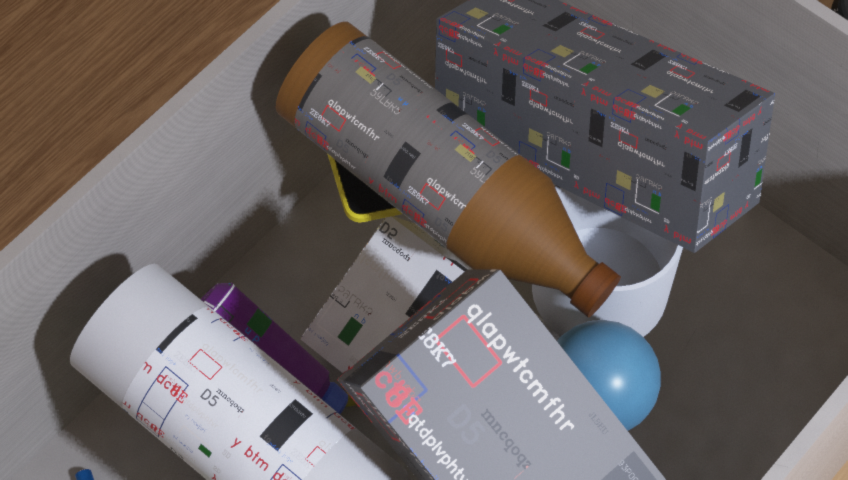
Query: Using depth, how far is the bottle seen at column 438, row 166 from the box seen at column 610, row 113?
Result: 4.0 inches
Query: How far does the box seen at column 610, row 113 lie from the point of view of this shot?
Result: 43.0 inches
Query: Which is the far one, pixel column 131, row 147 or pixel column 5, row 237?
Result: pixel column 5, row 237
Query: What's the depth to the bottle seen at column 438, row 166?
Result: 43.2 inches
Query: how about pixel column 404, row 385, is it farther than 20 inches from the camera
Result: yes
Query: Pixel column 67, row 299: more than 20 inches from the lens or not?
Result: yes
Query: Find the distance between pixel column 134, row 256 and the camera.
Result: 46.1 inches
